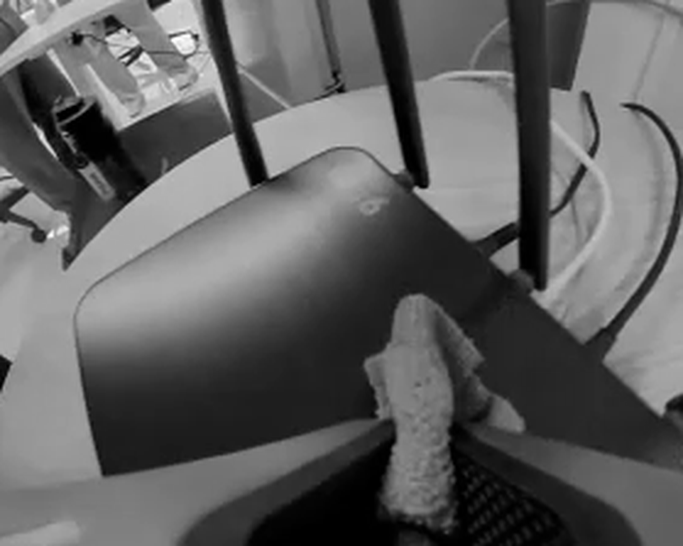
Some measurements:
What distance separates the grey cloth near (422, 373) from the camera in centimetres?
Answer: 10.3 centimetres.
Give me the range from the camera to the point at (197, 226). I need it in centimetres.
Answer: 18.5 centimetres.
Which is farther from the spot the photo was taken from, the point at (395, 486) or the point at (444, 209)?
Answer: The point at (444, 209).
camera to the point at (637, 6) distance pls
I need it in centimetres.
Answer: 22.4 centimetres.
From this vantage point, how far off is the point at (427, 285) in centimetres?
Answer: 13.9 centimetres.
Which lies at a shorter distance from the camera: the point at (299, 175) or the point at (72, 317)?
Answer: The point at (299, 175).
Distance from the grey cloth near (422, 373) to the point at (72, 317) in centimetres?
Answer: 24.6 centimetres.
